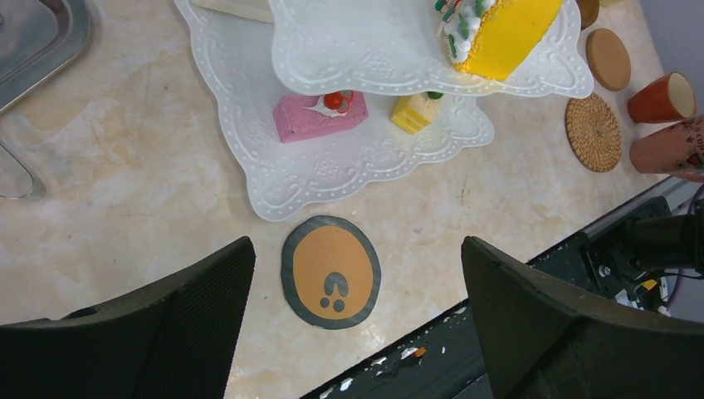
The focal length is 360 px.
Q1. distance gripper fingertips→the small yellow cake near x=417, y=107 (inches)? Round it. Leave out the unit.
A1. 7

